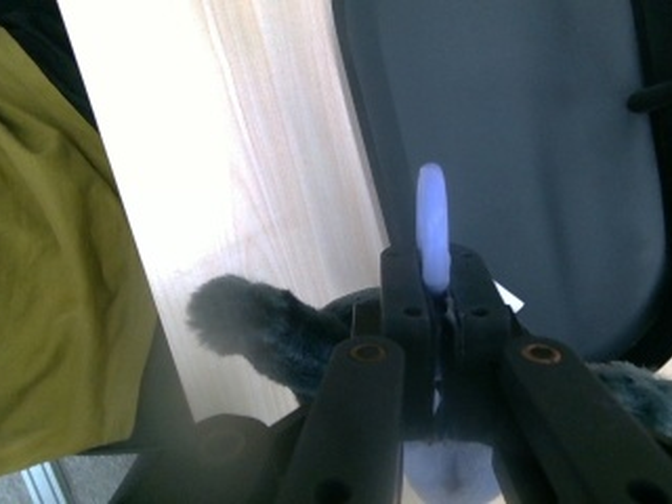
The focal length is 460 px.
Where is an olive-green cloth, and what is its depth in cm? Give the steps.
Pixel: (51, 318)
Endpoints: (49, 82), (49, 458)
Size in pixels = 458 - 82 = 376 px
True size ~ 29.1 cm
Depth = focal length * true size / size in pixels = 460 * 29.1 / 376 = 35.6 cm
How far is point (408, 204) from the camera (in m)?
0.258
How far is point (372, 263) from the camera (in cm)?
26.8
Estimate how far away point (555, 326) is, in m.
0.264
